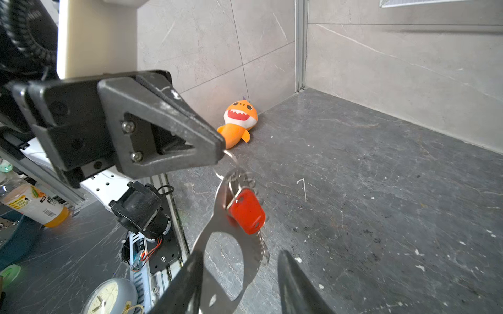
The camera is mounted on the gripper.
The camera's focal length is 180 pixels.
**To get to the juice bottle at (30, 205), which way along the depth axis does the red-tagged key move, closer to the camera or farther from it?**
farther

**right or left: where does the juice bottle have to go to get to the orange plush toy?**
right

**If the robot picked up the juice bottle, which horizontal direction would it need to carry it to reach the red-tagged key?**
right

